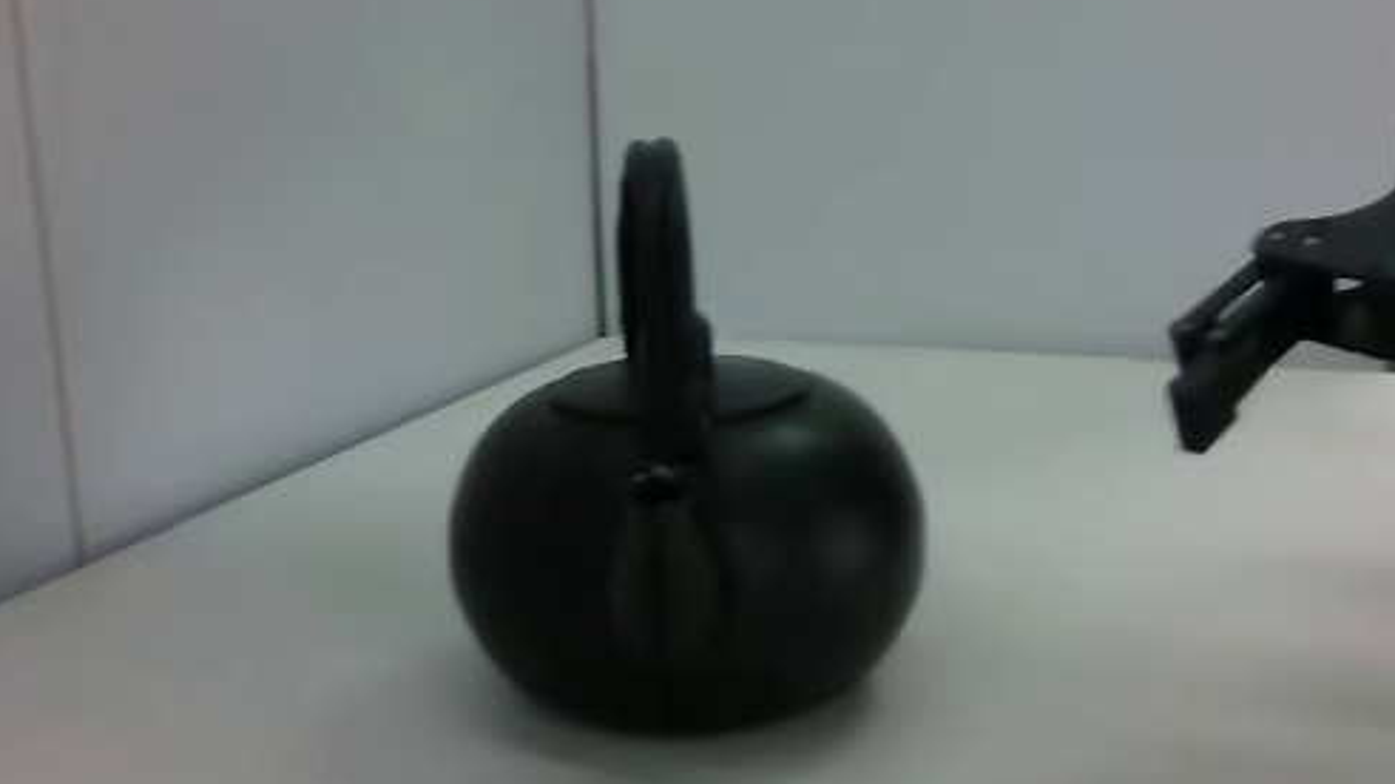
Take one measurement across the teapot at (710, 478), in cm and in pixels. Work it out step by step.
Actual size ≈ 11.7 cm
Edges: (537, 388), (920, 587)
Size in pixels = √((920 − 537)² + (587 − 388)²) = 432 px
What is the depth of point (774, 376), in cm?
47.4
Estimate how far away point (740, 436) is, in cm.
43.8
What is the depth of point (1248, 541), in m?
0.58
